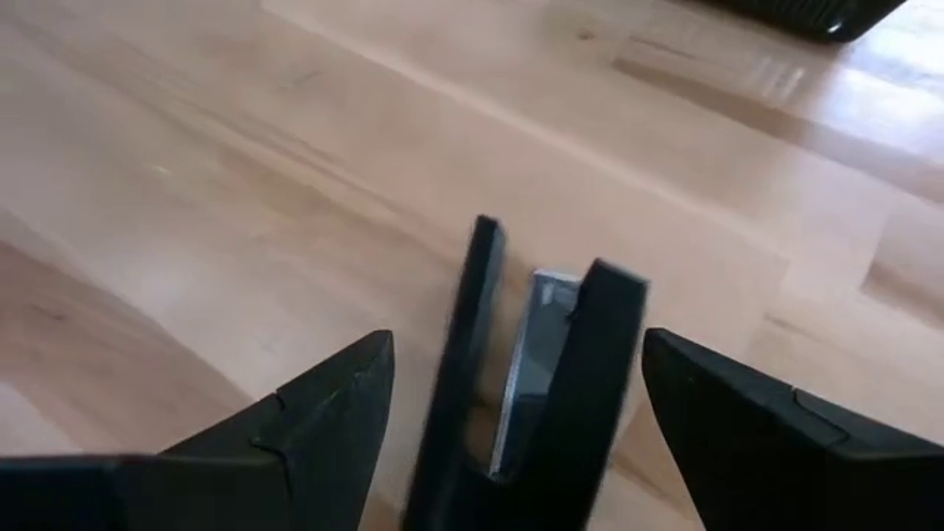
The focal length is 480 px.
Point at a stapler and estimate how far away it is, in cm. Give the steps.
Location: (519, 387)
Edge pixels: (439, 372), (618, 416)
Size in the image = √((618 - 439)² + (416 - 372)²) = 184 px
Real size ≈ 4.7 cm
Depth = focal length × real size / size in the image = 480 × 4.7 / 184 = 12.3 cm
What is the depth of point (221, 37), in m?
0.220
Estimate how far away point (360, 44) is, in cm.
21.1
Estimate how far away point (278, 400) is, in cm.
7.1
